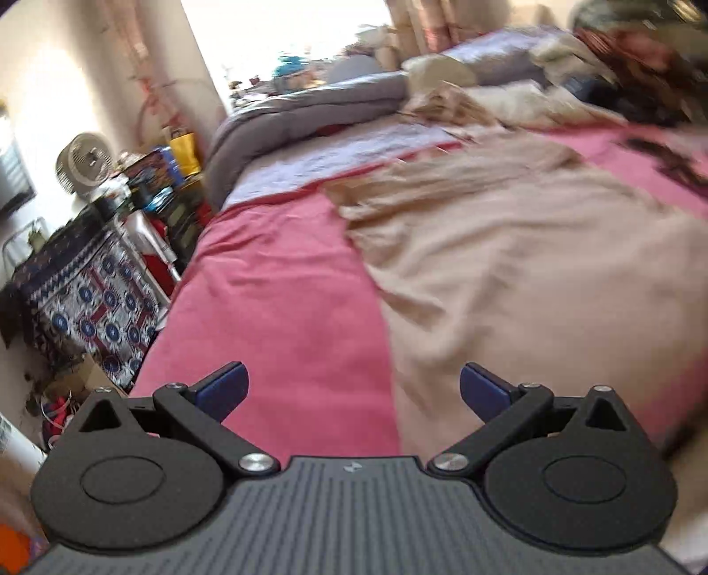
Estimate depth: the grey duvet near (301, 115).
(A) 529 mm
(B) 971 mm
B
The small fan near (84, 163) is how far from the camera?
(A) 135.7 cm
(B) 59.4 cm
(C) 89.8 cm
C
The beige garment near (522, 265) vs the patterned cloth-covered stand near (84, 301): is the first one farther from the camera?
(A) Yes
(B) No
B
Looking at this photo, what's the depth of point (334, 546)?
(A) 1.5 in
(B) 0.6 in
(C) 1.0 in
A
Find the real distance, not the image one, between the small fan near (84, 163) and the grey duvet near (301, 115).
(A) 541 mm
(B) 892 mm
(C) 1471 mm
B
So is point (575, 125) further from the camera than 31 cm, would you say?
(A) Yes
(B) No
A
